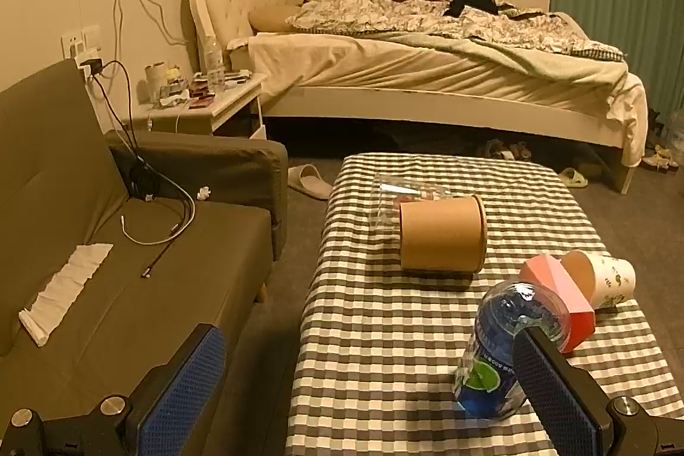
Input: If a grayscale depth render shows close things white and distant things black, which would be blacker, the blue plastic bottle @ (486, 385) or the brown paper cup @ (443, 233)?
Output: the brown paper cup
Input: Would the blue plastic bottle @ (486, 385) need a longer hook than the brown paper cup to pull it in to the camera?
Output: no
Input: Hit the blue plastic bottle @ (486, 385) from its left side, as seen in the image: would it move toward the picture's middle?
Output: no
